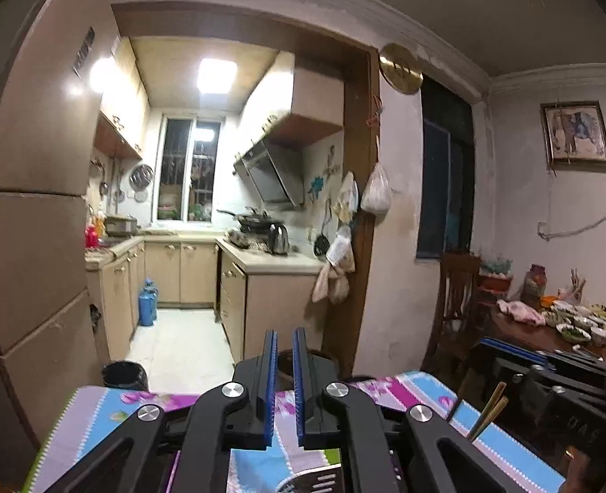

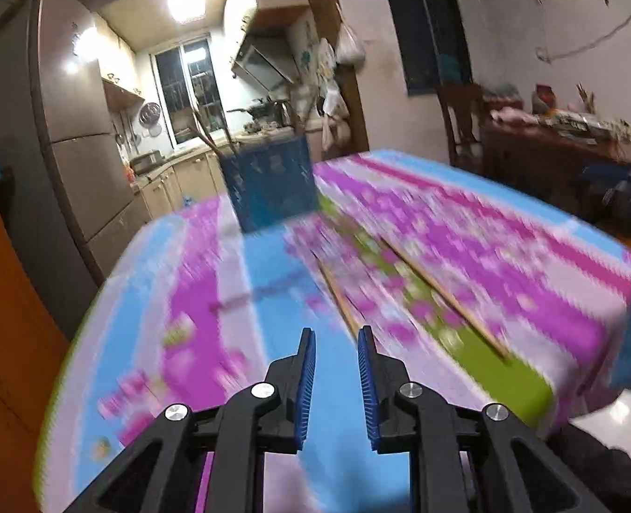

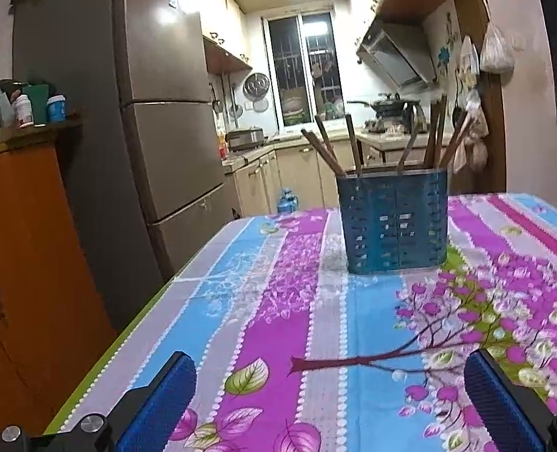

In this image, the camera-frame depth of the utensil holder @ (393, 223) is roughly 0.43 m.
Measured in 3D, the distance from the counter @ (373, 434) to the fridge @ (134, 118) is 0.94 m.
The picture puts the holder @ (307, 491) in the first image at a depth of 0.17 m.
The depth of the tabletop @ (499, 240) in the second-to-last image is 0.31 m.
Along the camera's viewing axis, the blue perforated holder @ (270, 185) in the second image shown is 0.46 m out.
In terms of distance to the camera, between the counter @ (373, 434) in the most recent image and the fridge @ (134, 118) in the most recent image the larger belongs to the fridge.
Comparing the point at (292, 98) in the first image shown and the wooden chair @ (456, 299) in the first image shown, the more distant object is the wooden chair @ (456, 299) in the first image shown.
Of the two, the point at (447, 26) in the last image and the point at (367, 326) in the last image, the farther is the point at (447, 26) in the last image.
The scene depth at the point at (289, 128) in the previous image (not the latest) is 1.97 m.
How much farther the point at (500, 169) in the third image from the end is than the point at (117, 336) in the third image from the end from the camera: 0.47 m.
